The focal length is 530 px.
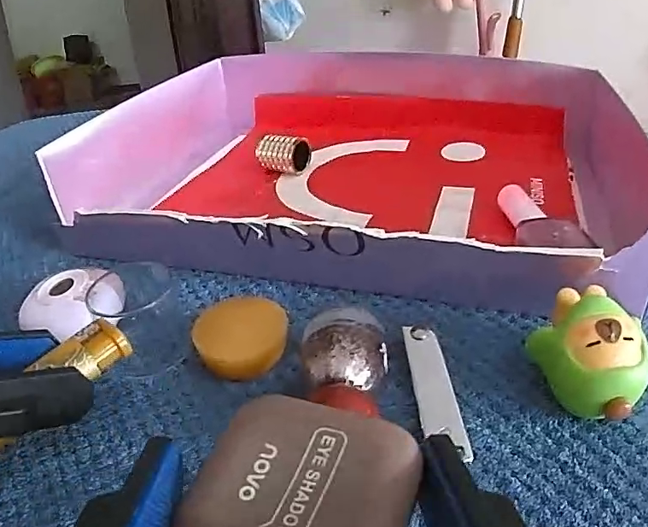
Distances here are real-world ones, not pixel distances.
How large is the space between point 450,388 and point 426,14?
1.229 metres

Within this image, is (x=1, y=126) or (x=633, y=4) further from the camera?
(x=1, y=126)

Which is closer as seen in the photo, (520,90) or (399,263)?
(399,263)

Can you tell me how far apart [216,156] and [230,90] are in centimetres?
7.5

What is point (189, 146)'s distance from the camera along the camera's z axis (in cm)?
40.2

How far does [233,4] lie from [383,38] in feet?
2.136

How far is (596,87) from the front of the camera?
324mm

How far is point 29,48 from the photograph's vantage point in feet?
13.550

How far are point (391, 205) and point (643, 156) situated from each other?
148 mm

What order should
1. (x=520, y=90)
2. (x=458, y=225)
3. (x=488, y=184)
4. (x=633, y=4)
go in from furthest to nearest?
(x=633, y=4) > (x=520, y=90) > (x=488, y=184) > (x=458, y=225)

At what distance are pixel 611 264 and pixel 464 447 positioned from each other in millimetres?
93

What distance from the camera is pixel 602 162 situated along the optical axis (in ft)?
0.984

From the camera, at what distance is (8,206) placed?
0.381 m

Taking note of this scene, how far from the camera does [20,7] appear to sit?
3.910 metres

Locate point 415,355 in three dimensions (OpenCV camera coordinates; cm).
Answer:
(3.4, 3.4, 18.9)

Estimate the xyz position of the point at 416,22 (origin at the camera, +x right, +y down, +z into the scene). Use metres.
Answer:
(0.235, -0.609, 1.209)

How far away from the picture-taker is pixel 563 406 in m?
0.165

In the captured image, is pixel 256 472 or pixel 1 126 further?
pixel 1 126

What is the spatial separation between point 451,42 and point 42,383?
128.5 cm

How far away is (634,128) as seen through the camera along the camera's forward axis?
231mm

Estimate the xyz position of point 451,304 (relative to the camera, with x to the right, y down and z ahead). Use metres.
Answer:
(0.056, 0.017, 0.226)

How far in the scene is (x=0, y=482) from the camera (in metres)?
0.156

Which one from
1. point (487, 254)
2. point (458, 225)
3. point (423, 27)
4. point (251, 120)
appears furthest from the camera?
point (423, 27)
